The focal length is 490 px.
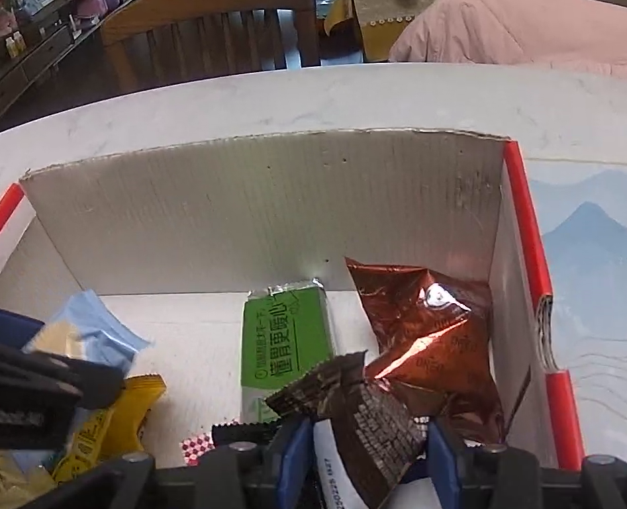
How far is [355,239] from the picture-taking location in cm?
26.5

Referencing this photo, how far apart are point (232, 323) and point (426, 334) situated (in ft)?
0.427

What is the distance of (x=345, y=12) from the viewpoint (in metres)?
1.810

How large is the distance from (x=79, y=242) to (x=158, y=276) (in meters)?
0.057

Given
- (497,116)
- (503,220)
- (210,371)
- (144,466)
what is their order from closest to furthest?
(144,466) → (503,220) → (210,371) → (497,116)

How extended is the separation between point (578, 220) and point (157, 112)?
42.9 cm

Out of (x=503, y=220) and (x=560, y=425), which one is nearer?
(x=560, y=425)

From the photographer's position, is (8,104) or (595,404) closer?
(595,404)

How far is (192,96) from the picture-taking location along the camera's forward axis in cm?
52.2

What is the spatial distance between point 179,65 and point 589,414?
0.989m

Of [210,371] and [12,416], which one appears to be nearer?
[12,416]

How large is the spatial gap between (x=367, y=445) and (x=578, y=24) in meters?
0.636

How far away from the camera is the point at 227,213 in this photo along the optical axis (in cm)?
26.4

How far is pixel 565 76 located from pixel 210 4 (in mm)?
681

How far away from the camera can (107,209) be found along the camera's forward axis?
26.9 cm

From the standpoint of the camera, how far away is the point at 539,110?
0.413 meters

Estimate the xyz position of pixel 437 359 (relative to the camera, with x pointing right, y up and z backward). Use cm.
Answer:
(5.2, -4.3, -19.9)

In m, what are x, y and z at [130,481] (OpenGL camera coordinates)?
(-0.034, -0.040, -0.079)

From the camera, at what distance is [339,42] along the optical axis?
2185mm

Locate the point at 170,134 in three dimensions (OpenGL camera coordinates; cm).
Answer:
(-14.4, 12.2, -47.1)

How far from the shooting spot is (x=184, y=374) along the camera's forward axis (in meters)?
0.272

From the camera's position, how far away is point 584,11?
0.531 m

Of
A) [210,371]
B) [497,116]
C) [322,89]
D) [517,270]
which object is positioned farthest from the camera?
[322,89]
